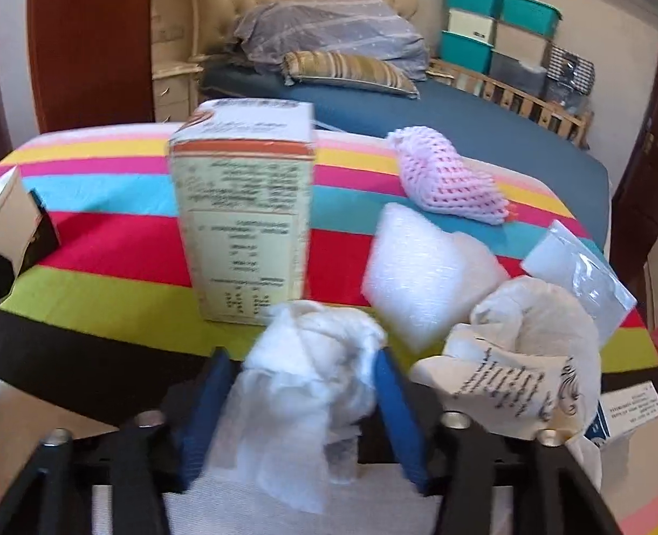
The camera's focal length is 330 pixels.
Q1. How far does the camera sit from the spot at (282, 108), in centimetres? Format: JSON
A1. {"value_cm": 12.6}

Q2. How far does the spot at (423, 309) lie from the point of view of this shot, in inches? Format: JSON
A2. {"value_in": 6.0}

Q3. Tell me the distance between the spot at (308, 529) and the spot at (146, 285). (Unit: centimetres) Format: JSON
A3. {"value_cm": 15.7}

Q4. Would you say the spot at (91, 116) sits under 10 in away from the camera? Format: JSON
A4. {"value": false}

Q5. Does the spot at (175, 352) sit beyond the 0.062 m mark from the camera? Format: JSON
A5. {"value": true}

